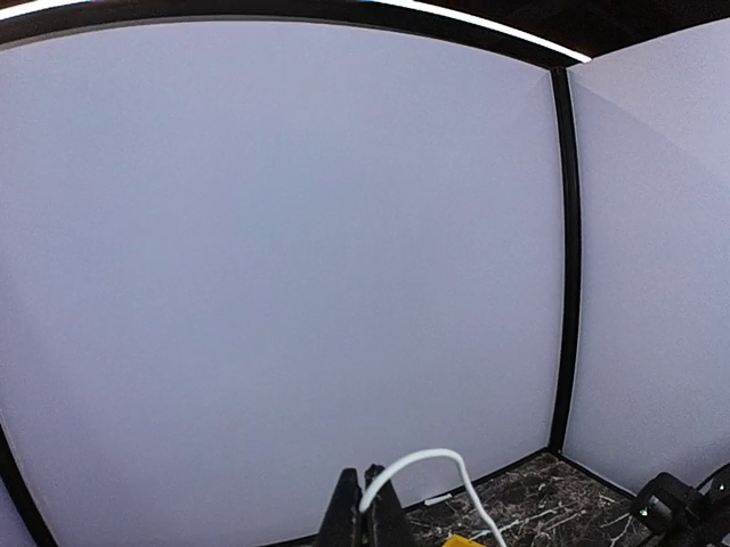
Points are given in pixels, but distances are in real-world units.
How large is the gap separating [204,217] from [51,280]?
0.265 metres

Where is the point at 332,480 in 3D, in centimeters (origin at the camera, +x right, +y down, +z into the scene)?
(-4.3, 38.8, 67.0)

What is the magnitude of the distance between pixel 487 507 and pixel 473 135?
74.8cm

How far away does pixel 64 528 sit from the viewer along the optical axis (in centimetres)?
48.7

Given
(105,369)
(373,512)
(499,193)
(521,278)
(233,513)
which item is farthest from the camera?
(521,278)

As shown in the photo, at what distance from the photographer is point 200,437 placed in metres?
0.575

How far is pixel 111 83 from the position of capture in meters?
0.462

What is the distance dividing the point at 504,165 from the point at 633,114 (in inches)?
12.10

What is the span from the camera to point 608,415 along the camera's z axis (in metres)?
0.739

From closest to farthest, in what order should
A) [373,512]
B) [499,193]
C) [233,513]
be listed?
[373,512] → [233,513] → [499,193]

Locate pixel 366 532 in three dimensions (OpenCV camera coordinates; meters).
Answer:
(0.002, 0.055, 0.071)

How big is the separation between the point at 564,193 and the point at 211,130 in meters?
0.744

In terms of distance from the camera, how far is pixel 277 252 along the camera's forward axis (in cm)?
59.0

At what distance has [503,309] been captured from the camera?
2.507 feet

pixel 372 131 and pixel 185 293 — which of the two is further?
pixel 372 131

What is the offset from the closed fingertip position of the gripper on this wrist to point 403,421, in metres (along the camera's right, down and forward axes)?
(0.089, 0.224, 0.616)

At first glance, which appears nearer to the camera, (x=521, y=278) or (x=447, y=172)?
(x=447, y=172)

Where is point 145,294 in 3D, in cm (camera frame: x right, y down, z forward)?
(-31.2, 2.9, 52.4)

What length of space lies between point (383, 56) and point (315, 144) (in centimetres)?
21.0

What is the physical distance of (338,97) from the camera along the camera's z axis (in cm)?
59.1

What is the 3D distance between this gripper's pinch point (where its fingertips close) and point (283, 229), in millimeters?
524

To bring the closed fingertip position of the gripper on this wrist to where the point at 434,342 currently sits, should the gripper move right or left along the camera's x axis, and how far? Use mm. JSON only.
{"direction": "right", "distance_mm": 143}

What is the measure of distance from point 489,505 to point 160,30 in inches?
41.75

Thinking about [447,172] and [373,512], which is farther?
[447,172]

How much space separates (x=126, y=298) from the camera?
1.685 feet

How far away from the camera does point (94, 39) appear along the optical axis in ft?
1.435

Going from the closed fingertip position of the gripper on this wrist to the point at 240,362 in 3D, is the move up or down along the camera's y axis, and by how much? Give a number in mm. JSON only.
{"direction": "down", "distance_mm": 84}
